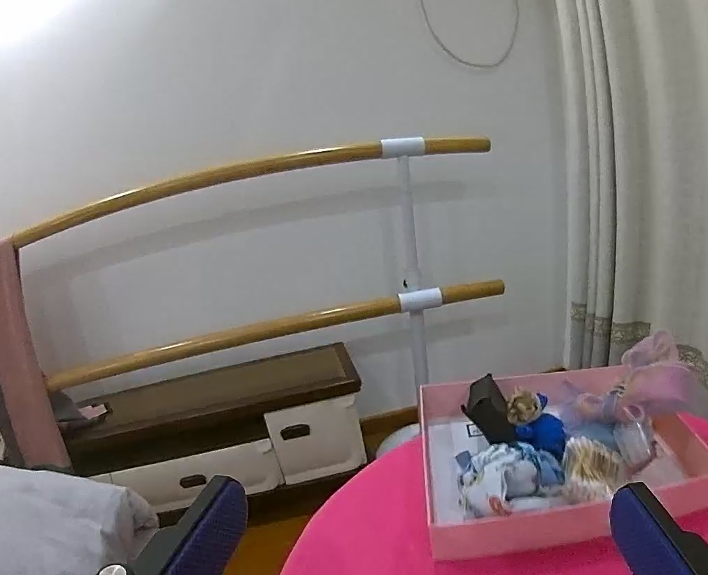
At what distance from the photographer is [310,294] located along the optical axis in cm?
165.9

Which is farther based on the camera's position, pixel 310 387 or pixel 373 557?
pixel 310 387

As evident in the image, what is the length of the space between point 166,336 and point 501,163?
4.767 ft

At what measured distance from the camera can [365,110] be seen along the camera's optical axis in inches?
59.36

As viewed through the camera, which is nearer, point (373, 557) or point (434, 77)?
point (373, 557)

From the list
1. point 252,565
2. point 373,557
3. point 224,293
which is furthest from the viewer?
point 224,293

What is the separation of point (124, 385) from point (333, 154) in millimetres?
1186

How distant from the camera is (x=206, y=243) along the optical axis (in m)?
1.58

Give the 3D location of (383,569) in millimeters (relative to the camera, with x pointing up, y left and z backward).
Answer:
(-222, -17, -302)

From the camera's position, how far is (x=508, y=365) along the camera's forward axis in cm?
180.9

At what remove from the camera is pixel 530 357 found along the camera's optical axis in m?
1.81

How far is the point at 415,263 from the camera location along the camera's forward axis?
1.61 metres

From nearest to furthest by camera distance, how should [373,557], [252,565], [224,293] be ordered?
[373,557], [252,565], [224,293]

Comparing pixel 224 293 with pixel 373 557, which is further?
pixel 224 293

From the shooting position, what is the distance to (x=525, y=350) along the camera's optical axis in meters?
1.80

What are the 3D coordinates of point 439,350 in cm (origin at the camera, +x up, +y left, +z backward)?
(-25.2, -34.6, -176.3)

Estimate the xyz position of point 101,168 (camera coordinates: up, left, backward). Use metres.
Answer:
(0.472, 0.966, -1.454)

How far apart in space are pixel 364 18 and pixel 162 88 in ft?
2.49

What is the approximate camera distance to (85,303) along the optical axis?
1.57m

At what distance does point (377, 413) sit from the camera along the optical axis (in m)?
1.80

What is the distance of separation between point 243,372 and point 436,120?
114.3 centimetres

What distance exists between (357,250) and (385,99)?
56.6 cm

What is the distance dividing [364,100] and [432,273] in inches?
27.54
